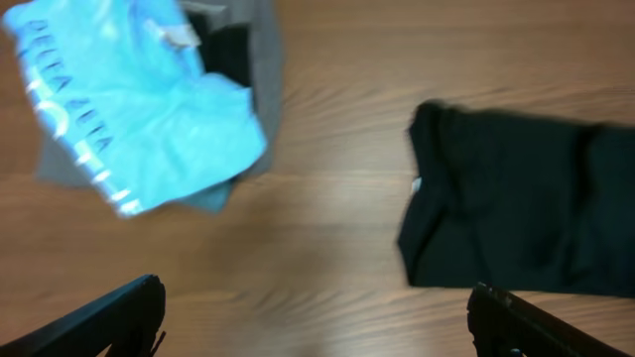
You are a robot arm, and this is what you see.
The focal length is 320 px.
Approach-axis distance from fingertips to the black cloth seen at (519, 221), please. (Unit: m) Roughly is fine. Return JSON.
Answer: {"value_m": 0.30}
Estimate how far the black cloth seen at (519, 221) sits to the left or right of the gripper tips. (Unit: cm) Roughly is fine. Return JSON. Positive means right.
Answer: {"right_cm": 27}
